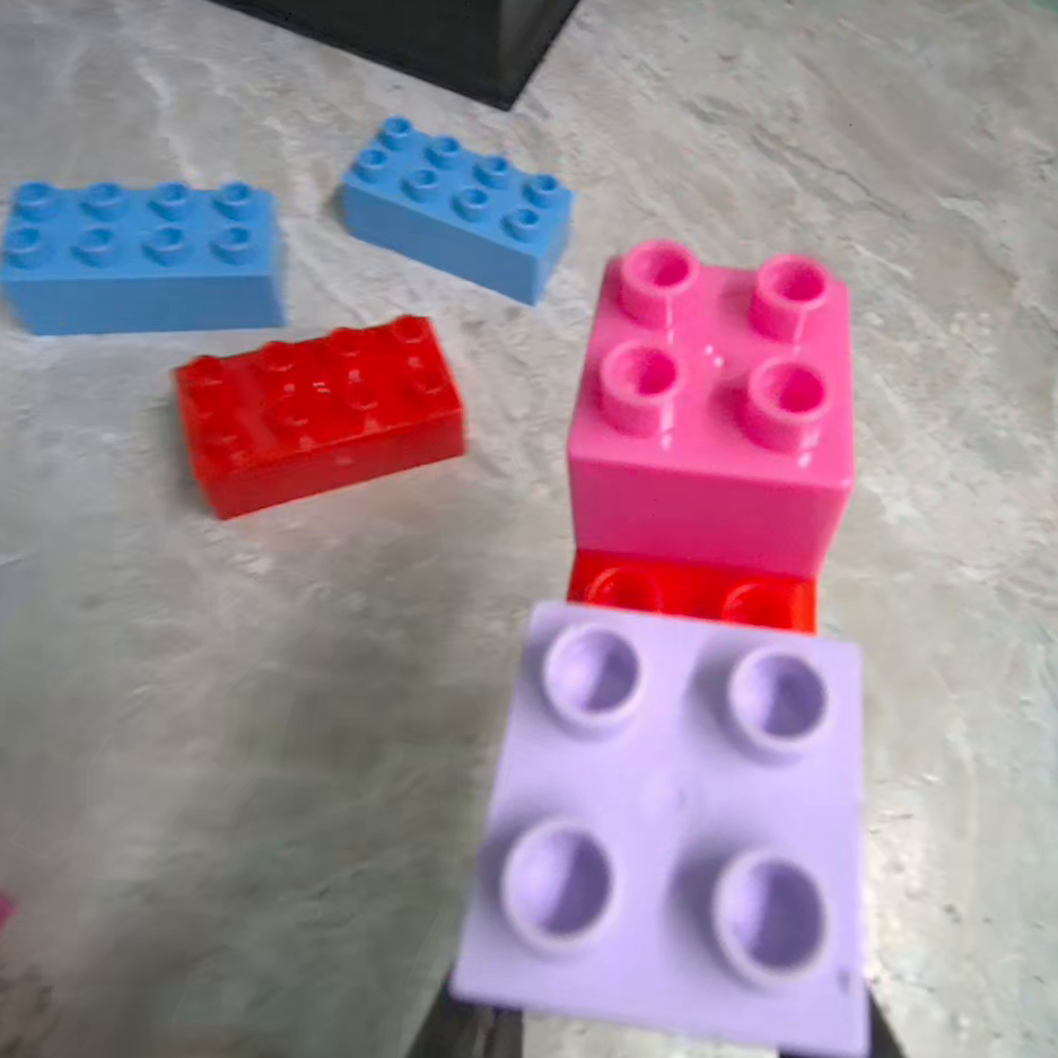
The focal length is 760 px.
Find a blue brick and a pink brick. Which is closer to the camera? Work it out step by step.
Blue brick: at (117, 260), depth ≈ 19.5 cm
Pink brick: at (735, 349), depth ≈ 7.9 cm
Compare the depths: 7.9 < 19.5
Answer: pink brick
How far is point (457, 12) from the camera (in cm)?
26.3
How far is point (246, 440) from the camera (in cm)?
17.7
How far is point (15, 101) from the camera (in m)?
0.24
